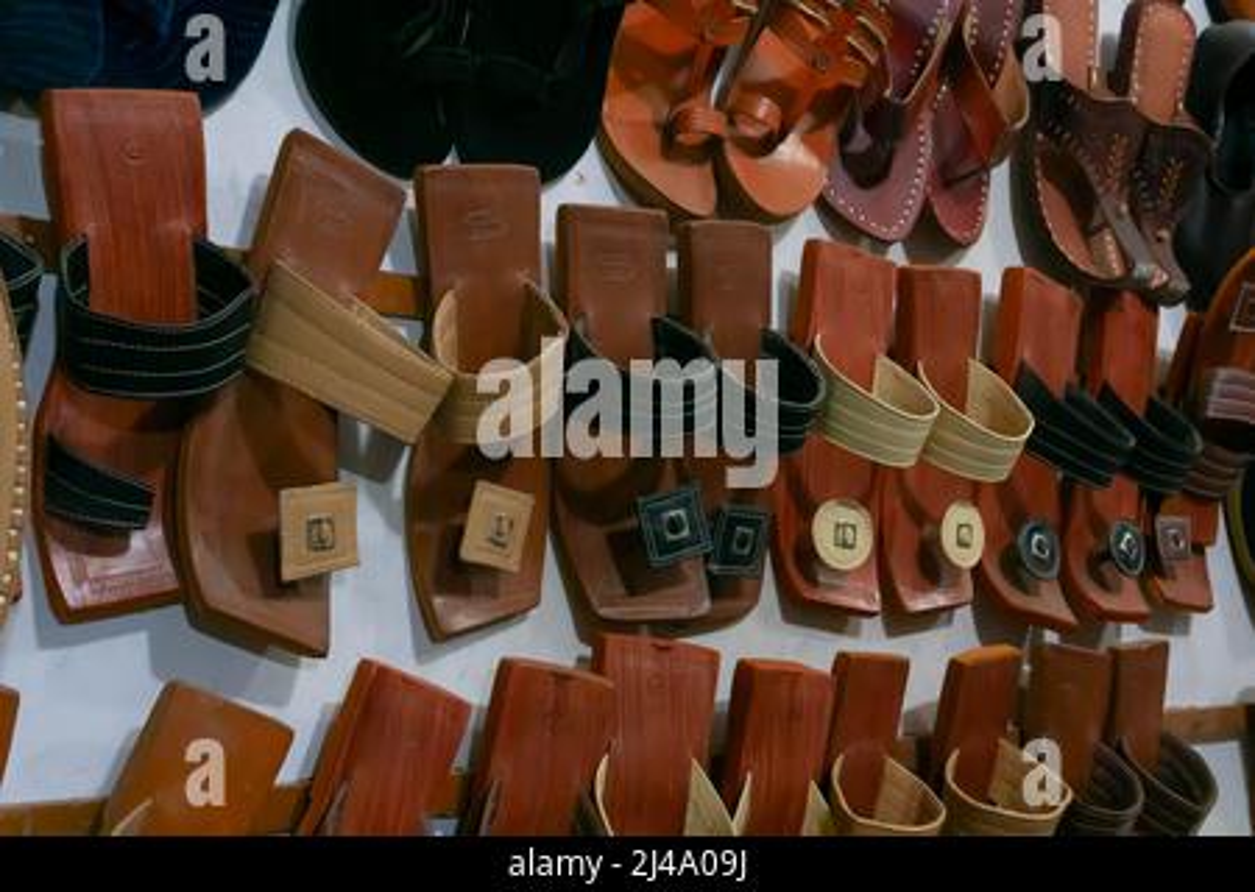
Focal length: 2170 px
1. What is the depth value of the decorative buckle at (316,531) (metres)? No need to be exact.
Approx. 1.2 m
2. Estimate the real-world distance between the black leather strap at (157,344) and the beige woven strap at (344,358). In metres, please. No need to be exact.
Approx. 0.1 m
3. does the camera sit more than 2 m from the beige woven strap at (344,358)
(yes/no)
No
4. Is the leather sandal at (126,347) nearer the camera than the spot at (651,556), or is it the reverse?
The leather sandal at (126,347)
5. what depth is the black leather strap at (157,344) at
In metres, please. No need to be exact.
Approx. 1.1 m
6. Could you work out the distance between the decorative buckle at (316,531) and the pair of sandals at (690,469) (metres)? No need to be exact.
Approx. 0.3 m
